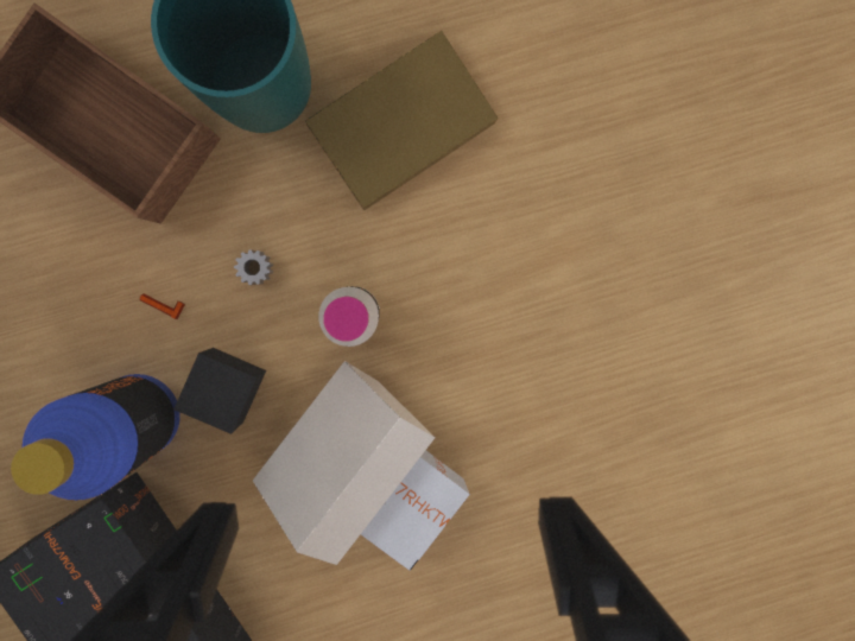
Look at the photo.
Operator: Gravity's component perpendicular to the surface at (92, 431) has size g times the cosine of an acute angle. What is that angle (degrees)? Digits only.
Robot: 58
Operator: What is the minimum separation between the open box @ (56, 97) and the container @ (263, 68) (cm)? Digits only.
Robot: 1
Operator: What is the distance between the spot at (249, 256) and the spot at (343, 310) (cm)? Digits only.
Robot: 12
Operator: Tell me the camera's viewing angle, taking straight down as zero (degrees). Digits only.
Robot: 4
